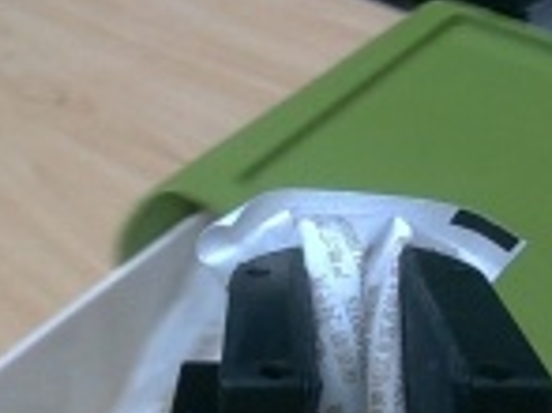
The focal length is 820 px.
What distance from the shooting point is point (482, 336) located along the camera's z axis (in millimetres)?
83

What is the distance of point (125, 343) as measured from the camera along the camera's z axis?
7.76 inches

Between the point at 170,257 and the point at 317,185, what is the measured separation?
39mm

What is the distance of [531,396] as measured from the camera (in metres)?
0.074

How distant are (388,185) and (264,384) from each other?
0.127 meters

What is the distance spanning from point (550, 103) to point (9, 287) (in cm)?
23.1

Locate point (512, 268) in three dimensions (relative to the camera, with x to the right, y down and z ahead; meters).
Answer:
(0.051, 0.014, 0.175)

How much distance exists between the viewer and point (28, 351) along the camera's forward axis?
0.570 ft

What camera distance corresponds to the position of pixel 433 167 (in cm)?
20.4

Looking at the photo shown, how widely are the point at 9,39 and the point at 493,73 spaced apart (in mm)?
353

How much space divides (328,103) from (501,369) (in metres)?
0.148

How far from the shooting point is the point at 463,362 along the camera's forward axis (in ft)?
0.253

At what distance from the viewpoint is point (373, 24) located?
0.516 metres

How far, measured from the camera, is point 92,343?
189mm

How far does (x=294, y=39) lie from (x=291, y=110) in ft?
0.971

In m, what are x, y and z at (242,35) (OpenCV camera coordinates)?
(-0.020, -0.102, 0.505)

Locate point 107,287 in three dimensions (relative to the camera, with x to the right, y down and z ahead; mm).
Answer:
(-39, 19, 185)

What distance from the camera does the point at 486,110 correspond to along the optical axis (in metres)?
0.222
